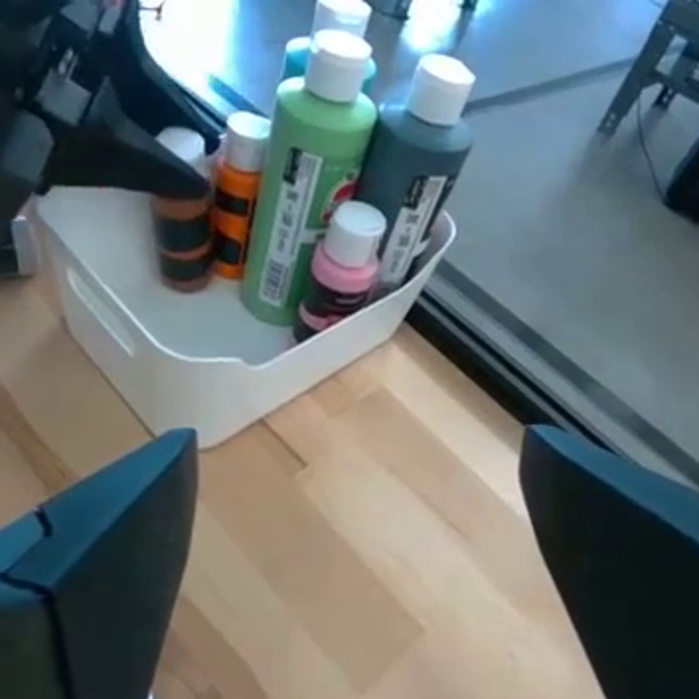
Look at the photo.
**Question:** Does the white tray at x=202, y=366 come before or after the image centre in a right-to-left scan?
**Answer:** after

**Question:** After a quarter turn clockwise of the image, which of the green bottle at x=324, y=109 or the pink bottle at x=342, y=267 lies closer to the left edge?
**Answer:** the pink bottle

